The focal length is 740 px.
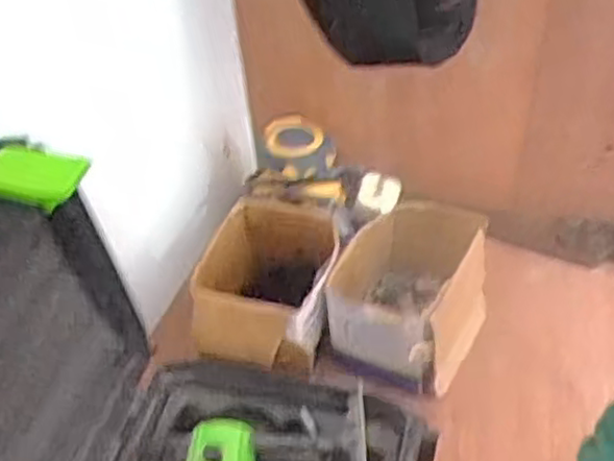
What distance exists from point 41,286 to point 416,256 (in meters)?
0.352

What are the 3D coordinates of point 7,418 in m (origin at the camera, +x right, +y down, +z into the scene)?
(-0.200, 0.126, 0.510)

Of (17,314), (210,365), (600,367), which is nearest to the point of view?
(17,314)

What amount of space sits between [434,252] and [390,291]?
0.057 metres

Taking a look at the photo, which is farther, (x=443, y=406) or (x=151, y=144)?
(x=151, y=144)

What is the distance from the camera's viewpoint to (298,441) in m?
0.535

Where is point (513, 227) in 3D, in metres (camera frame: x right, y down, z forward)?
(0.221, -0.003, 0.783)

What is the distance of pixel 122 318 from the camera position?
561 mm

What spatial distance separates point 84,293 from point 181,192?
33.6cm

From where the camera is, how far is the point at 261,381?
59.5cm

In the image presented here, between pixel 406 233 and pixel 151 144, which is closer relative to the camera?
pixel 406 233

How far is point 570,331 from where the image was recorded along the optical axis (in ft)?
2.317

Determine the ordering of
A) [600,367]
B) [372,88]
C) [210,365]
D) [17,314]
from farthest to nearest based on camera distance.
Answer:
[372,88]
[600,367]
[210,365]
[17,314]

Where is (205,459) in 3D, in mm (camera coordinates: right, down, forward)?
(-69, 156, 511)

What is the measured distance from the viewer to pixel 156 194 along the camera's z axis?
0.865m

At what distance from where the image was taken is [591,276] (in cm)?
74.0

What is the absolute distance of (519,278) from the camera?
727mm

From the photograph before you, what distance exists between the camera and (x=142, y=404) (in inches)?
22.60

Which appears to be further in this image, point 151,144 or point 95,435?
point 151,144

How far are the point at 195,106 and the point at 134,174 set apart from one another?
0.115 m

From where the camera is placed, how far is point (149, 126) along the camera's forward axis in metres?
0.817

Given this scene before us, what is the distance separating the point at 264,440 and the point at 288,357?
0.381 feet

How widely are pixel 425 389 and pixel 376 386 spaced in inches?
1.72
